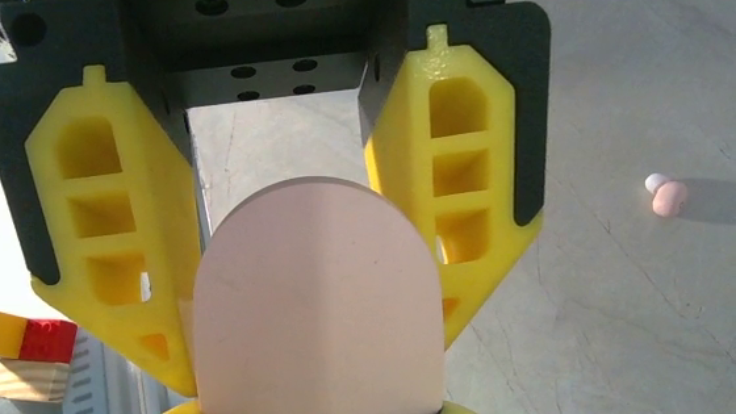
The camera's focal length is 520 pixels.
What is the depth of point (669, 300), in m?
0.289
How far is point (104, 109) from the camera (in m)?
0.087
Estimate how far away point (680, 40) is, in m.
0.334
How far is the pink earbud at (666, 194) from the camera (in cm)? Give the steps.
True size ≈ 2.2 cm
Edge pixels: (666, 178), (666, 216)
Size in pixels = 216 − 178 = 38 px
Distance = focal length × true size / size in pixels = 520 × 2.2 / 38 = 30.1 cm
